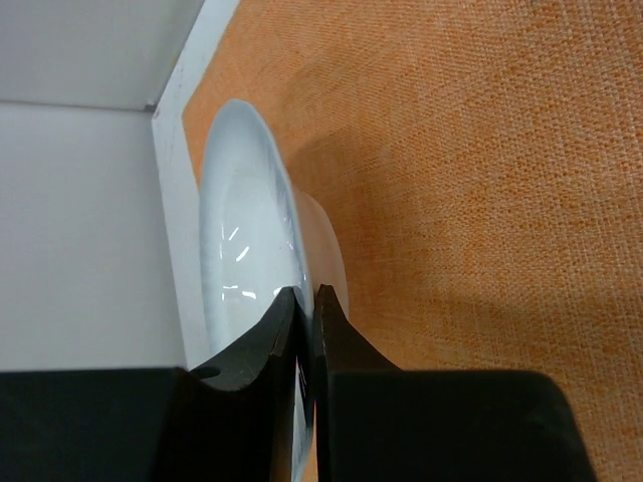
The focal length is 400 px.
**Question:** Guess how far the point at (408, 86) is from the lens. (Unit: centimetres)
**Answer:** 17.1 cm

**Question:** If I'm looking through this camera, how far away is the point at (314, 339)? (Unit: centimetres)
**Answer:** 9.6 cm

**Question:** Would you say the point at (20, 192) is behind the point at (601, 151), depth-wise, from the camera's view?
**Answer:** yep

